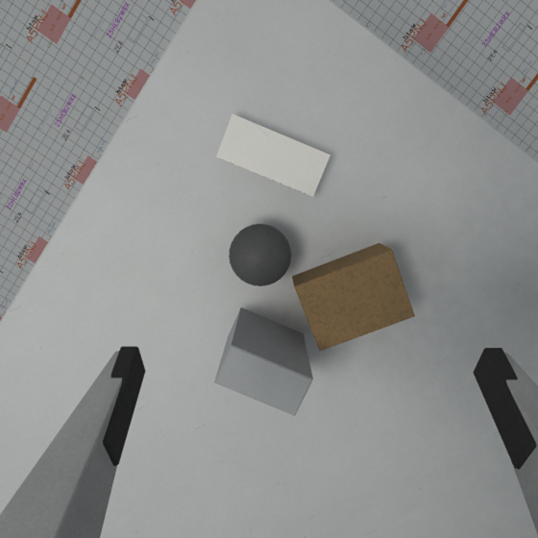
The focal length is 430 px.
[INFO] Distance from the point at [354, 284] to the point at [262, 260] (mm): 63 mm
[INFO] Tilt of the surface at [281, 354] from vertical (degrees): 0 degrees
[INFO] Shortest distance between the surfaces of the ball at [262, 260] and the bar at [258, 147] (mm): 30 mm
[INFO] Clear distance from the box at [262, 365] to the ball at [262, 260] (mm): 24 mm
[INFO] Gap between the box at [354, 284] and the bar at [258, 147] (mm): 49 mm
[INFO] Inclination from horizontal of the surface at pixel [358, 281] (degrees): 0 degrees
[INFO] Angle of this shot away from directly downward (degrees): 10 degrees
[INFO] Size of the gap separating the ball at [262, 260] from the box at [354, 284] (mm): 8 mm
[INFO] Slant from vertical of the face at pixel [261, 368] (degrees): 90 degrees
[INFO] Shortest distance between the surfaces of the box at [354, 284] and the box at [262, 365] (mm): 8 mm
